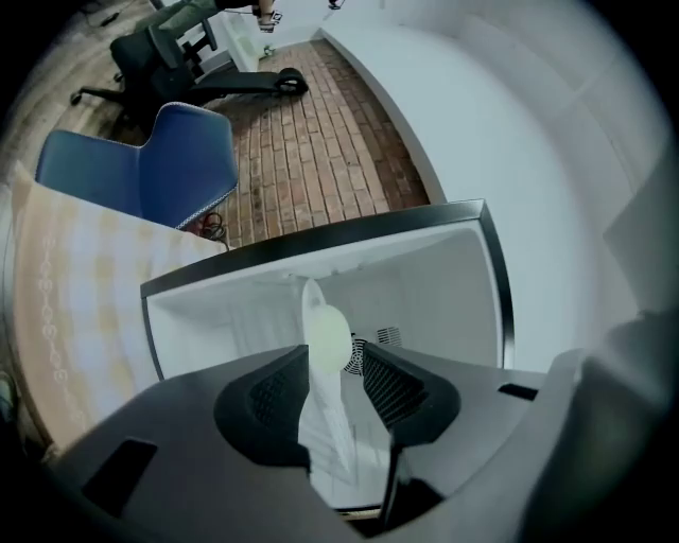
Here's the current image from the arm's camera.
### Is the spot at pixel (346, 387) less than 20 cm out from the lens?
Nope.

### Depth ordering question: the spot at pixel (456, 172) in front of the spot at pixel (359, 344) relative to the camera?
Nope.

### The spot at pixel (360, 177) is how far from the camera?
56.4 cm.

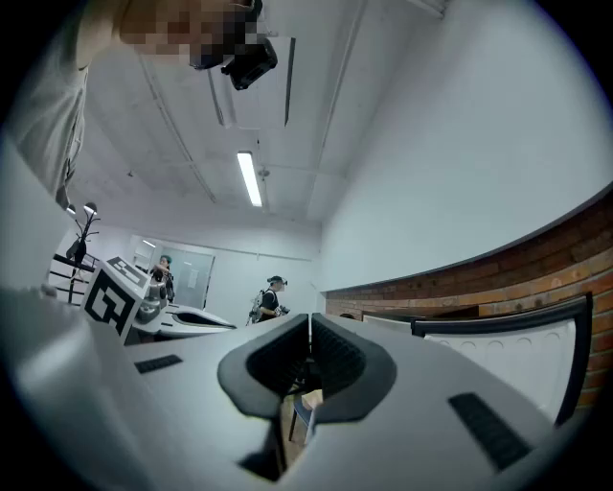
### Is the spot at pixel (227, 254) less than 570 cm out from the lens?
Yep.

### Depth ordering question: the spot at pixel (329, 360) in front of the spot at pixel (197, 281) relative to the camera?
Yep.

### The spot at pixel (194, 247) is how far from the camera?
302.0 cm.

